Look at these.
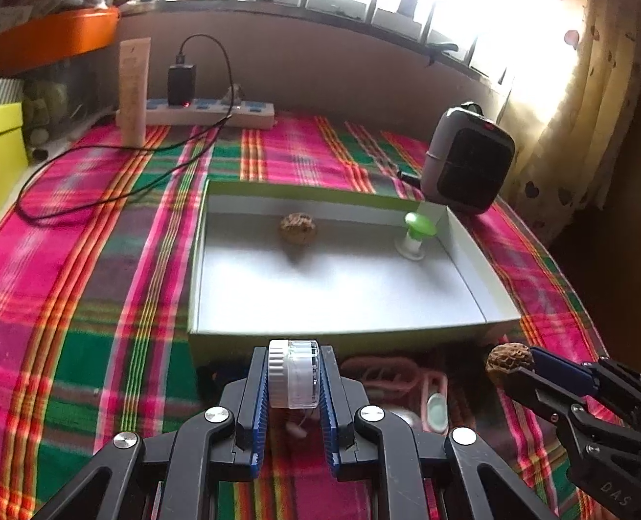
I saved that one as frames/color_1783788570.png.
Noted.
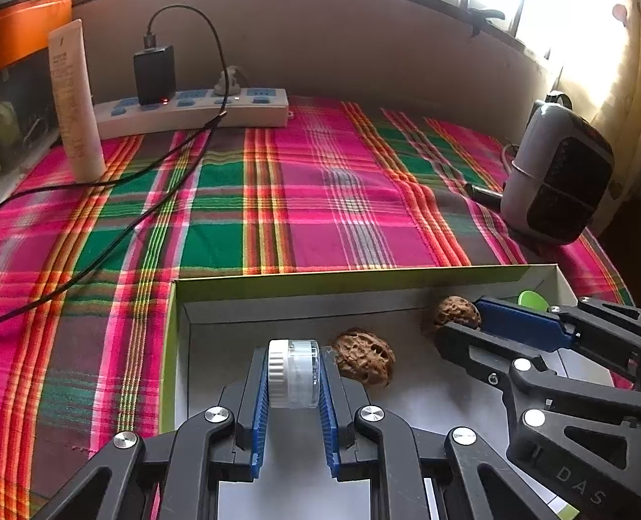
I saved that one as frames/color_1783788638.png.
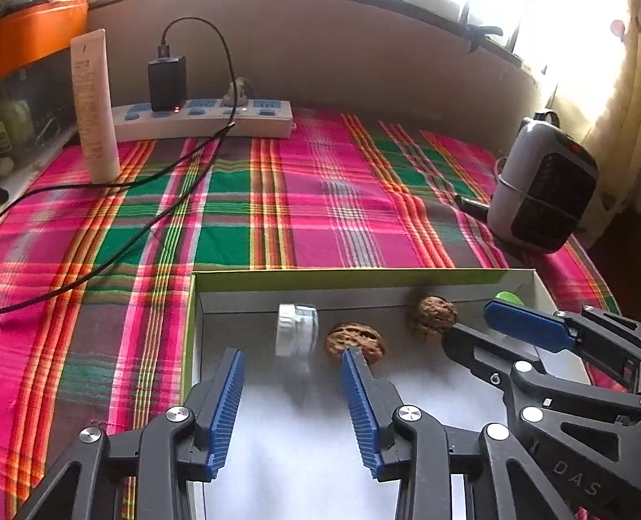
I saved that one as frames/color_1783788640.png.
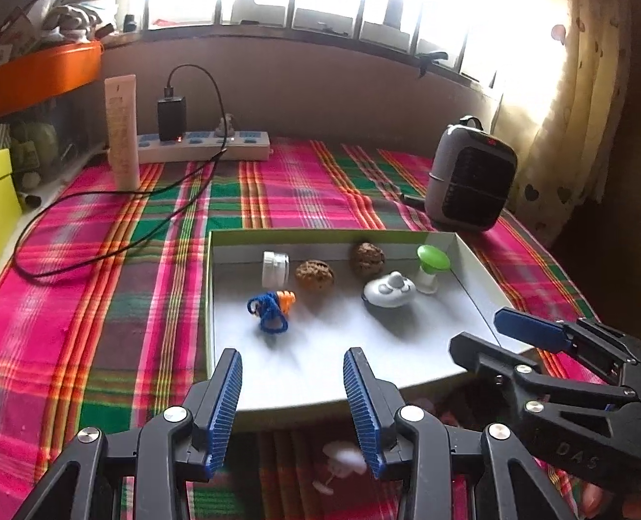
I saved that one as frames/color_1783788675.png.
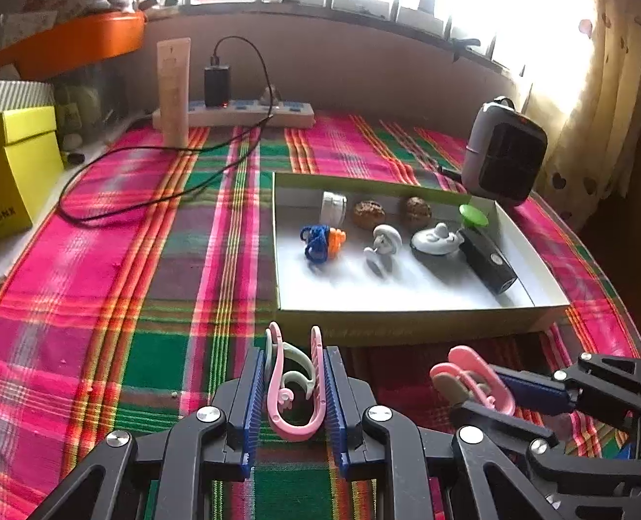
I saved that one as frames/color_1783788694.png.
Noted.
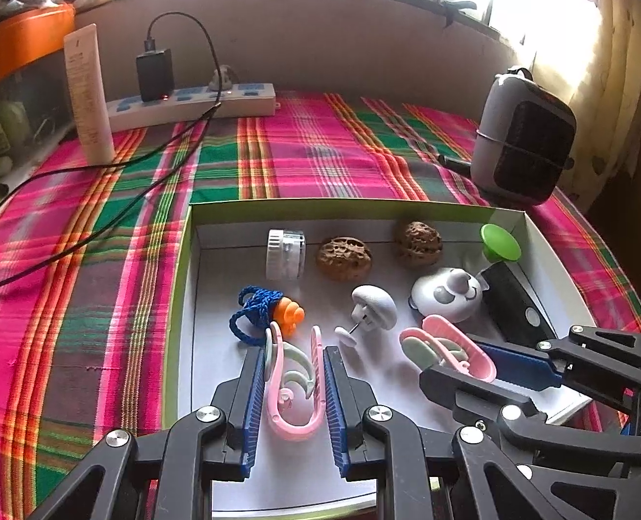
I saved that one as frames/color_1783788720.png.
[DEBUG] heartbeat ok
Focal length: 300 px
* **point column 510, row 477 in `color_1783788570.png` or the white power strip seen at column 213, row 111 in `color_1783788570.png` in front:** Point column 510, row 477 in `color_1783788570.png`
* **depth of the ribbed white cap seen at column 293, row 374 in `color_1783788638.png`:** 10.1 cm
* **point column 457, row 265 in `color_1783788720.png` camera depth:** 19.4 cm
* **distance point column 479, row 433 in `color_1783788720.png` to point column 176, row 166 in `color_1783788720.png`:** 27.1 cm
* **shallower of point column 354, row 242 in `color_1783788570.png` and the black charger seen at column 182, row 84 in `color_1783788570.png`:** Point column 354, row 242 in `color_1783788570.png`
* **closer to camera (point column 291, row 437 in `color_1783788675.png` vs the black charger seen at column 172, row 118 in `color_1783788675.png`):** Point column 291, row 437 in `color_1783788675.png`
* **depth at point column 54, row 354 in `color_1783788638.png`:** 10.6 cm
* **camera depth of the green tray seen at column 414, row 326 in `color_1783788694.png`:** 16.2 cm
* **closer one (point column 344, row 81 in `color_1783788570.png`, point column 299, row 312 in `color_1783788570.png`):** Point column 299, row 312 in `color_1783788570.png`
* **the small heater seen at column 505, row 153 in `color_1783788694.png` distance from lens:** 31.8 cm
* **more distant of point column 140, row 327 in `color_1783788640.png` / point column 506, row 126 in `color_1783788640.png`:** Point column 506, row 126 in `color_1783788640.png`
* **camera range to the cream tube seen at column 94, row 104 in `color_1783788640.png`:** 17.3 cm
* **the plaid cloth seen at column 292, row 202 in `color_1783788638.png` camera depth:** 21.2 cm
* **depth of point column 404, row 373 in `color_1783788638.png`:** 13.7 cm
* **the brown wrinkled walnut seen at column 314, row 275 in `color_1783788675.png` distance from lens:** 22.1 cm
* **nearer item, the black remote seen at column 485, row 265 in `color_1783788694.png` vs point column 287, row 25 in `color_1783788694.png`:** The black remote seen at column 485, row 265 in `color_1783788694.png`
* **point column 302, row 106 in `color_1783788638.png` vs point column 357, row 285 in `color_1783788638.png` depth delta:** 22.4 cm
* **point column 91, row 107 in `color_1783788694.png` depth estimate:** 32.4 cm
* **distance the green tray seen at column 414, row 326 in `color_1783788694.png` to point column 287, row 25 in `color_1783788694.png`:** 57.8 cm
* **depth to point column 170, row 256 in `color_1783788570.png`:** 20.6 cm
